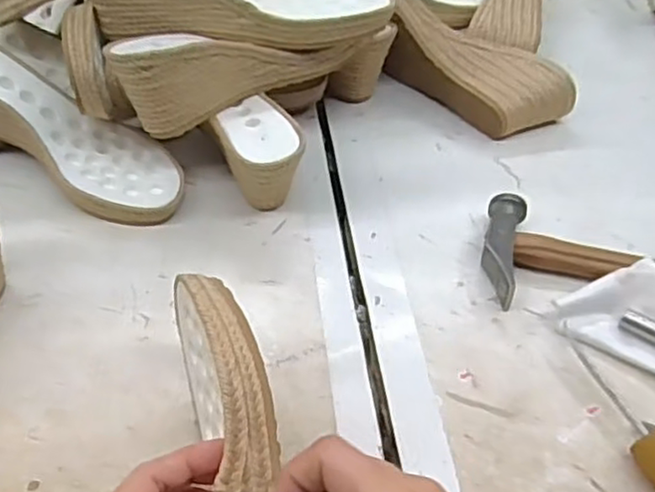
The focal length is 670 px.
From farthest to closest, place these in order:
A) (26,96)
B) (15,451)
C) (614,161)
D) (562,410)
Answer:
(614,161) → (26,96) → (562,410) → (15,451)

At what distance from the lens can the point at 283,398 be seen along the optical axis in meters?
0.410

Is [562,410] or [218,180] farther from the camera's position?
[218,180]

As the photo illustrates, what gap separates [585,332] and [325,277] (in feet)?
0.558

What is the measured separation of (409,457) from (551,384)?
0.336ft

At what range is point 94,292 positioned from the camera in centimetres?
46.0

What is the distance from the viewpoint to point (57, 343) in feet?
1.388

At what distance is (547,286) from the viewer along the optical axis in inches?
18.69

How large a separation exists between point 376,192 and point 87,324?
25.2 cm

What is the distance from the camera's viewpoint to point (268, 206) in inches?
20.99

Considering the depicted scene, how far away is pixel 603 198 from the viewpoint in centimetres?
56.2

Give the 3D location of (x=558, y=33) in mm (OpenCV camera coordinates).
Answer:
(240, -224, 741)

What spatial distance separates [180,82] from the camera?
0.478m

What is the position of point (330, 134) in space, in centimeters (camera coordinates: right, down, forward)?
(0.1, -10.0, 61.1)

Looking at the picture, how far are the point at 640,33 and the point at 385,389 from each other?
539 millimetres

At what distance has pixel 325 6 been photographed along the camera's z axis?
53.0 centimetres

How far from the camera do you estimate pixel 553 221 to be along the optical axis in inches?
20.65

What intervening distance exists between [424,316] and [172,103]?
234mm

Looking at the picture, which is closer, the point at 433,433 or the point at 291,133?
the point at 433,433

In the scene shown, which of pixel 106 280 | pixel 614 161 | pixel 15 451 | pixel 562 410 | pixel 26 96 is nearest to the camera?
pixel 15 451

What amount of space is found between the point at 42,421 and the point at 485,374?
0.271 meters

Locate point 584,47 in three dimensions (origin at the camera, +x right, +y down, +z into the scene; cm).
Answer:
(25.9, -20.2, 72.2)

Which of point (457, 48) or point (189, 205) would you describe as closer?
point (189, 205)
